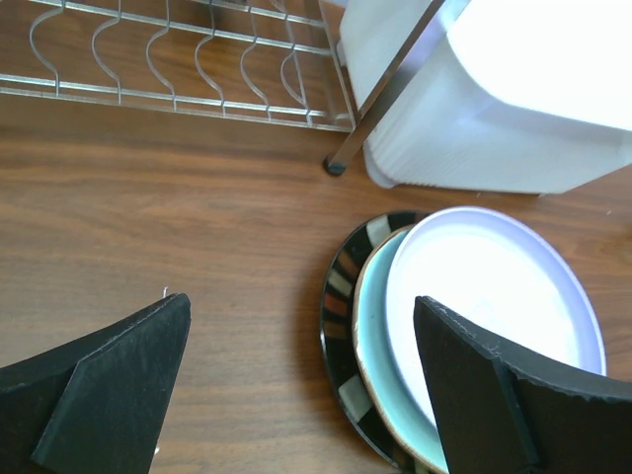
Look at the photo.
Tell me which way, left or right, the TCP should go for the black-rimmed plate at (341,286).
I'd say right.
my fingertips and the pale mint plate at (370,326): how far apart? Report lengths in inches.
5.1 in from the fingertips.
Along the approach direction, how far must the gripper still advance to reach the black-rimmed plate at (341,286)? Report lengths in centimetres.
9.3 cm along the approach axis.
